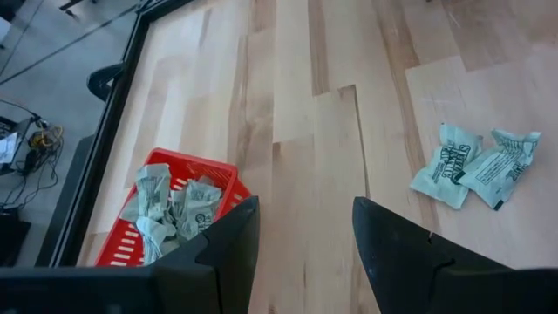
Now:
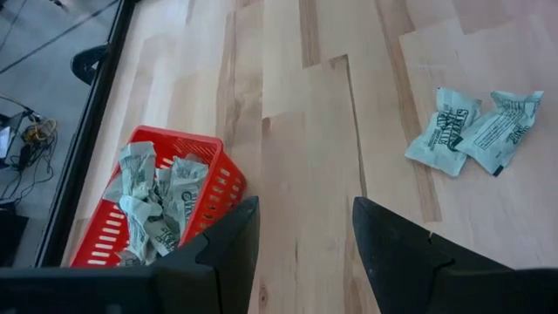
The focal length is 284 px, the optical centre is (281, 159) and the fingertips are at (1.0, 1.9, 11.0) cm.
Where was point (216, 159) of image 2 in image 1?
[231, 185]
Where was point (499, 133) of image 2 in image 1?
[499, 170]
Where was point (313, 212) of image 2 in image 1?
[321, 237]
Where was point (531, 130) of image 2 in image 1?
[529, 169]
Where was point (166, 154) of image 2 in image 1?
[180, 175]
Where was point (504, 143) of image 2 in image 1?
[504, 179]
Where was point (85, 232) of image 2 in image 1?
[102, 249]
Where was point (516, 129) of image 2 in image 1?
[515, 167]
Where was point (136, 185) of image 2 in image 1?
[152, 205]
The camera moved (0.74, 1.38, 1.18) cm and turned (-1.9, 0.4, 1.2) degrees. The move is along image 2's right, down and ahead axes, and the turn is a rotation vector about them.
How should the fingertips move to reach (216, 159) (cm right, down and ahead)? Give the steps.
Same point in image 1: (231, 185)
Lens distortion: small
With the camera's turn undone = (231, 185) rotated by (1.9, -0.4, -1.2) degrees = (230, 177)
Parallax in y = 177 - 159 = 18 px
Pixels from centre = 177 - 159 = 18 px
Depth = (focal length * move down - pixels from centre * move ahead) / parallax = (284 * 1.38 - 18 * 1.18) / 18 = (391.92 - 21.24) / 18 = 370.68 / 18 = 20.6 cm
Right of the camera = (x - centre x) * depth / focal length = (216 - 281) * 20.6 / 284 = -4.7 cm
Down from the camera = (y - centre y) * depth / focal length = (159 - 159) * 20.6 / 284 = 0.0 cm
From the fingertips = (right, down, depth) - fingertips = (-4.7, 0.0, 20.6) - (1.0, 1.9, 11.0) = (-5.7, -1.9, 9.6) cm
Would closing now pinch that exact spot? no
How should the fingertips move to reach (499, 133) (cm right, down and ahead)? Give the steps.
Same point in image 1: (499, 170)
Lens distortion: small
With the camera's turn undone = (499, 170) rotated by (1.9, -0.4, -1.2) degrees = (496, 156)
Parallax in y = 156 - 133 = 23 px
Pixels from centre = 156 - 159 = -3 px
Depth = (focal length * move down - pixels from centre * move ahead) / parallax = (284 * 1.38 - (-3) * 1.18) / 23 = (391.92 - (-3.54)) / 23 = 395.46 / 23 = 17.2 cm
Right of the camera ≈ 13.4 cm
Down from the camera ≈ -1.6 cm
From the fingertips = (right, down, depth) - fingertips = (13.4, -1.6, 17.2) - (1.0, 1.9, 11.0) = (12.4, -3.5, 6.2) cm
Would closing now pinch that exact spot? no
